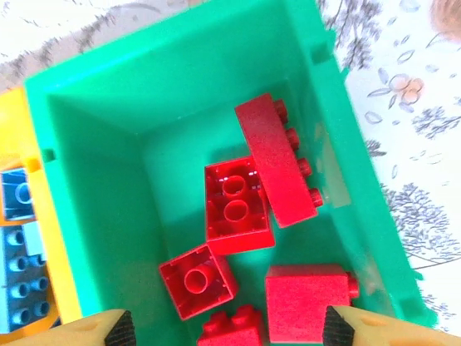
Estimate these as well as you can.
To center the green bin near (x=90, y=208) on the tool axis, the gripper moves 5.9 cm left and 0.9 cm up.
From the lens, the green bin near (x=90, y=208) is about 13.9 cm away.
